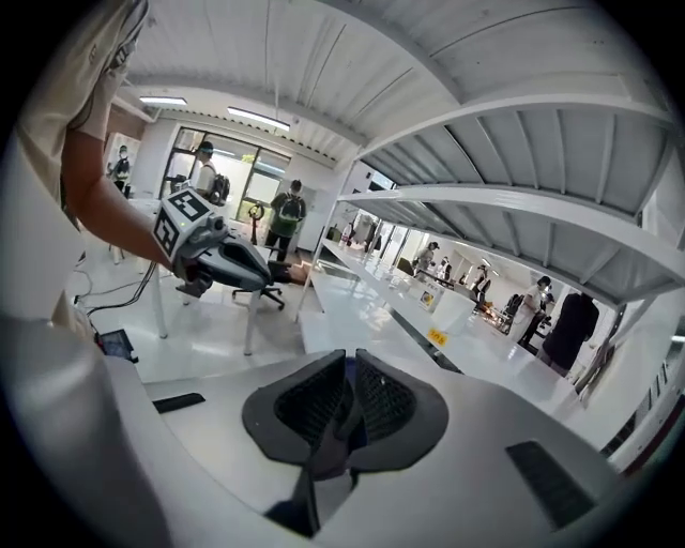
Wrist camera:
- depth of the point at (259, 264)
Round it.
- 24 centimeters.
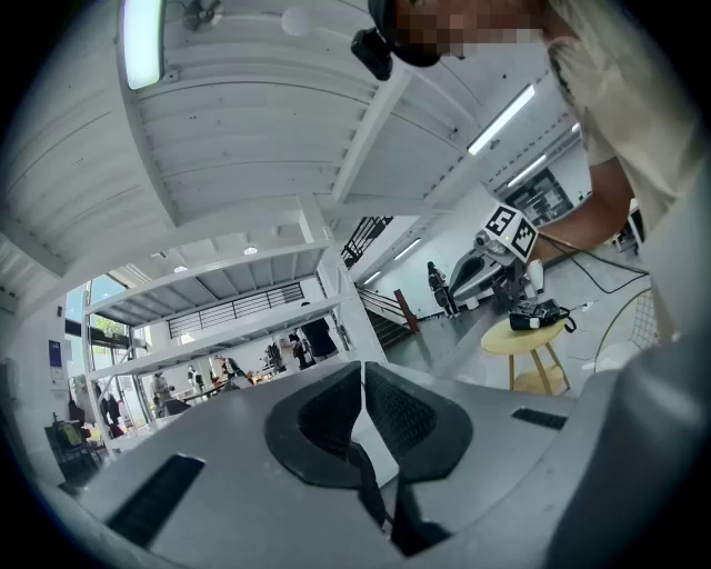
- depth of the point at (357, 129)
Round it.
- 127 centimeters.
